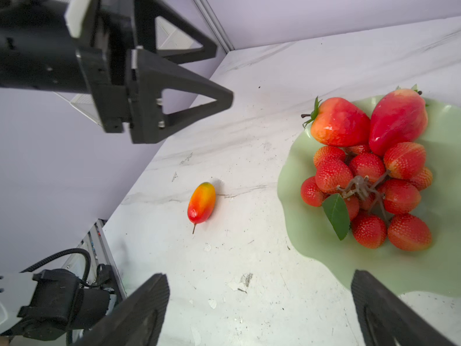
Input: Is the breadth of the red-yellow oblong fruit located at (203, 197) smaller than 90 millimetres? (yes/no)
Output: yes
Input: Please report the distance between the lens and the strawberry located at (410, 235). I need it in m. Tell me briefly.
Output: From the lens, the strawberry located at (410, 235) is about 0.196 metres away.
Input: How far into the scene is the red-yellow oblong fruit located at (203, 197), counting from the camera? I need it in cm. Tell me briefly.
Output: The red-yellow oblong fruit located at (203, 197) lies at roughly 37.5 centimetres from the camera.
